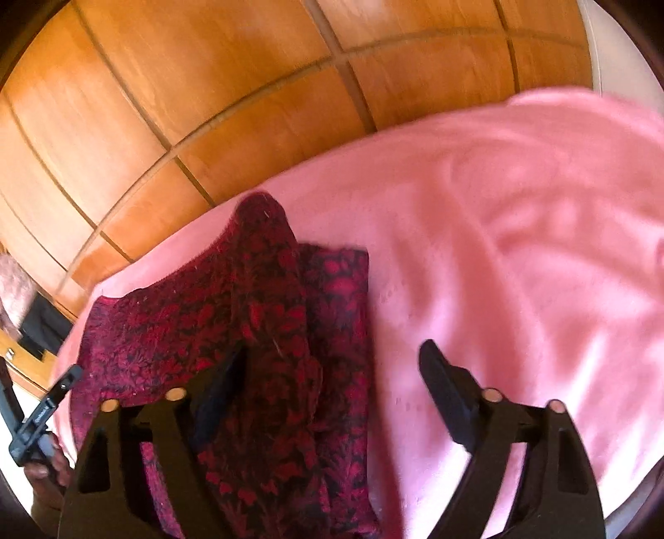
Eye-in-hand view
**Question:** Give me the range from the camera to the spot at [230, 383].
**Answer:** Roughly 9.0 cm.

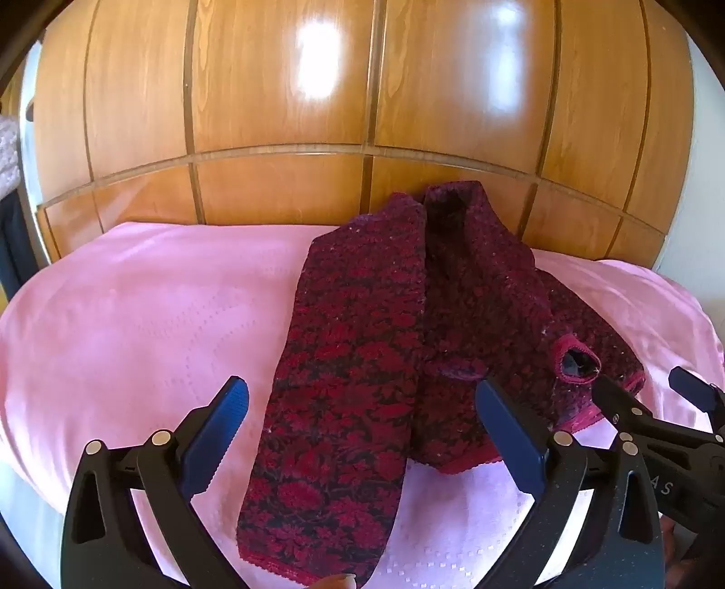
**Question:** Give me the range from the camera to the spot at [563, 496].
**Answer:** Roughly 4.4 cm.

